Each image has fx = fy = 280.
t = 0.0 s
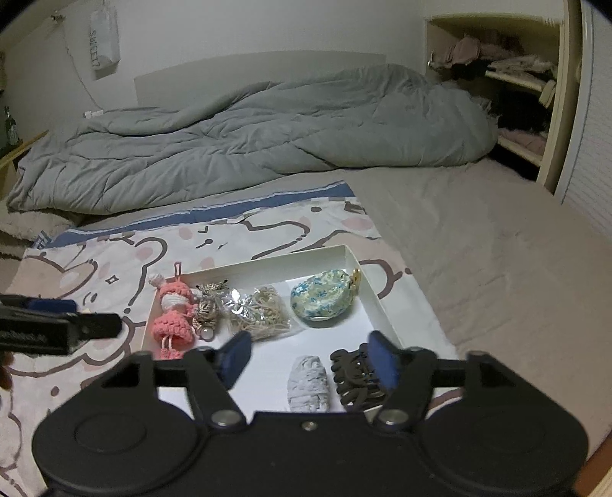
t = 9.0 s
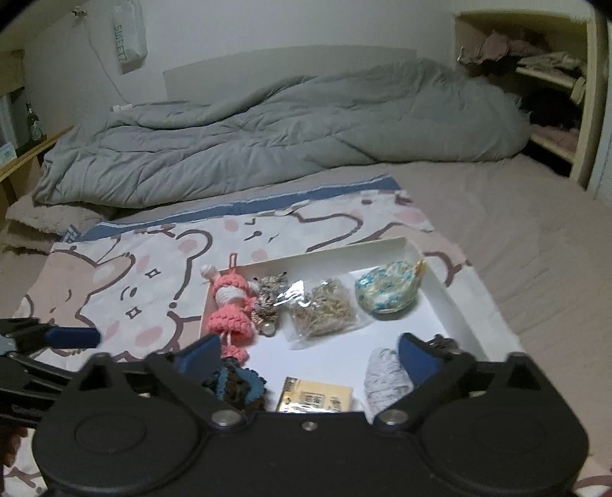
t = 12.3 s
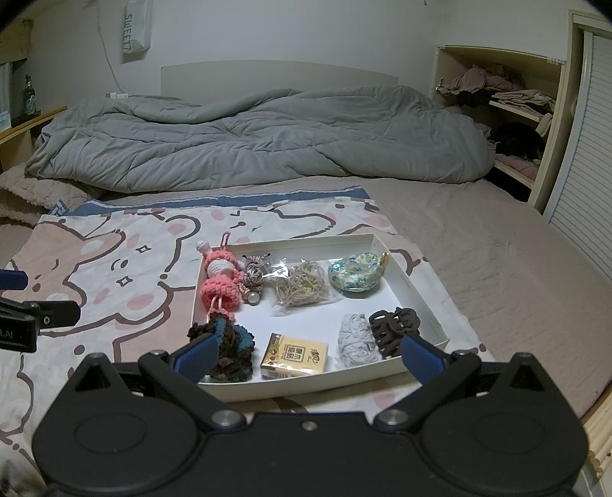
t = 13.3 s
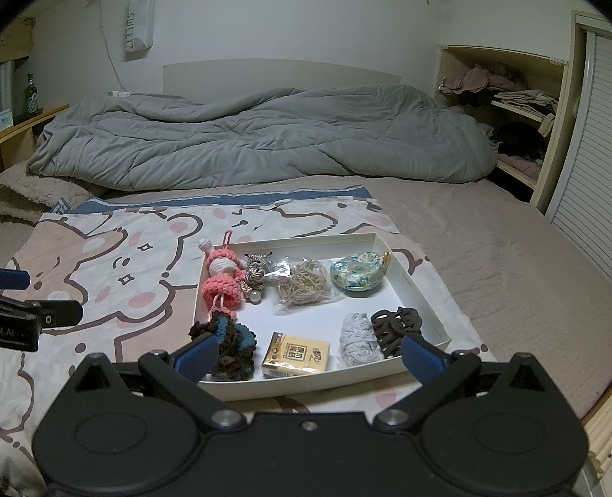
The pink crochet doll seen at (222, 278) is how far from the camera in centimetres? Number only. 39.8
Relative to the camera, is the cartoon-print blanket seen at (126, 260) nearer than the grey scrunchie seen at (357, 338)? No
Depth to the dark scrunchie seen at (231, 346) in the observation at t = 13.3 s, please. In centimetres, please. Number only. 30.1
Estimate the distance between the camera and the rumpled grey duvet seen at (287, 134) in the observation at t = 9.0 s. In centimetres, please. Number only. 76.5
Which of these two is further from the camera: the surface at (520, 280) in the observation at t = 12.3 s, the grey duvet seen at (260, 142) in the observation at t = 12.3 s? grey duvet seen at (260, 142) in the observation at t = 12.3 s
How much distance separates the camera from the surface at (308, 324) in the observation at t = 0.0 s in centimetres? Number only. 39.1
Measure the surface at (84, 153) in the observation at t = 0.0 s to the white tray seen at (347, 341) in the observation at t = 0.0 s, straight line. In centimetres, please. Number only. 102.4
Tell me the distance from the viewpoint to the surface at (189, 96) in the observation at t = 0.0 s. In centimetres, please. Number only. 99.6
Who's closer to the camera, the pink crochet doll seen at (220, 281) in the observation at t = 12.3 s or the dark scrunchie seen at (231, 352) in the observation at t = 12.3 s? dark scrunchie
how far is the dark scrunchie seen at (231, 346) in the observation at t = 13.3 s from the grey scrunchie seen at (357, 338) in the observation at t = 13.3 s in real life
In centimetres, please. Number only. 14.7
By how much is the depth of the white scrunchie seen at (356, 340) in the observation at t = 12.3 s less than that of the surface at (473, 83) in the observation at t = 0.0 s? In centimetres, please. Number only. 58.8
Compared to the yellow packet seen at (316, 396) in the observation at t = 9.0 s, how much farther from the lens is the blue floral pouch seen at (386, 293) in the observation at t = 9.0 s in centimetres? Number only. 9.4
